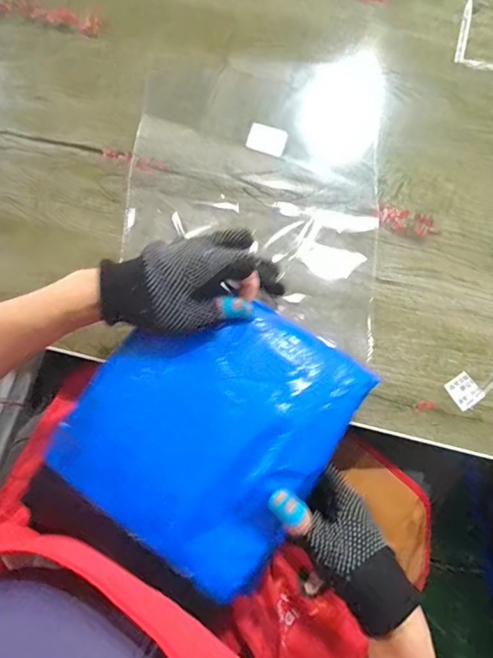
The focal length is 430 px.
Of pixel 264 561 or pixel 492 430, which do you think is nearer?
pixel 264 561

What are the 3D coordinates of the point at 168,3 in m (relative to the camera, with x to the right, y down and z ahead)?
(-0.093, -0.386, 0.516)

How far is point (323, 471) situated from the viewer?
1.232ft

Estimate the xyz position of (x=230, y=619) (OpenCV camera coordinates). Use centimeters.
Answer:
(-1.5, 26.1, 39.0)

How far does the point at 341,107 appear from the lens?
48.4 centimetres

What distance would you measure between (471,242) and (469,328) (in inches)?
3.60

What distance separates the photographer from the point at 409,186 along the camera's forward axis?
463 mm

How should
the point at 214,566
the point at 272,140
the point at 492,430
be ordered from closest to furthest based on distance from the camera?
the point at 214,566 → the point at 492,430 → the point at 272,140

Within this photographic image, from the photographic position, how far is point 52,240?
45.5cm

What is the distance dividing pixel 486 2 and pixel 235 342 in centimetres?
51.1

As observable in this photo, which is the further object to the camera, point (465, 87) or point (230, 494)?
point (465, 87)

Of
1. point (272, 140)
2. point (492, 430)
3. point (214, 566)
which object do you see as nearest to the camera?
point (214, 566)

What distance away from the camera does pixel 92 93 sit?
48.5 cm

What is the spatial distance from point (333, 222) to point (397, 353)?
0.491ft

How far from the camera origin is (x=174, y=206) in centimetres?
45.0

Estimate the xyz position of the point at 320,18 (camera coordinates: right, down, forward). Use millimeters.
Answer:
(86, -364, 510)

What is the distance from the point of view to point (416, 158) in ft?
1.536

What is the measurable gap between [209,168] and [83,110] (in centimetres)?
15.5

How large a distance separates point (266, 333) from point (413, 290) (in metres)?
0.175

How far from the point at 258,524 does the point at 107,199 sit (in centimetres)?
35.5

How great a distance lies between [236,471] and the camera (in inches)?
12.78

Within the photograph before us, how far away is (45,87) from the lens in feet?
1.597

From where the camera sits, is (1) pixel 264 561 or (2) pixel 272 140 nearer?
(1) pixel 264 561
